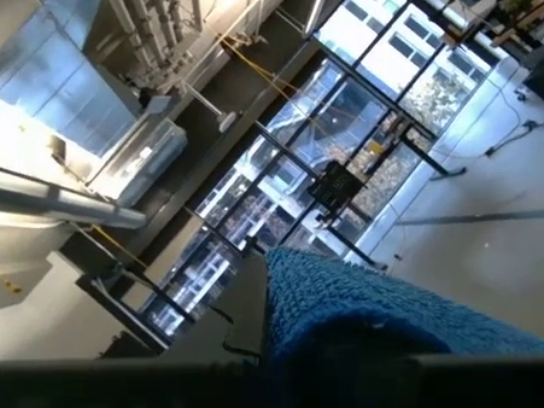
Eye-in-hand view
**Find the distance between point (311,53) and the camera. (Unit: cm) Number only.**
475.1

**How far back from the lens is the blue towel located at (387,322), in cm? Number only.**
7.1

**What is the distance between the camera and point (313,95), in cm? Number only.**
473.6

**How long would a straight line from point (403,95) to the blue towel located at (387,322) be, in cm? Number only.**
509.7

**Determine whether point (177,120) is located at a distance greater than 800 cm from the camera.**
No

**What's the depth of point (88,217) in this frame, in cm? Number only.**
298.2

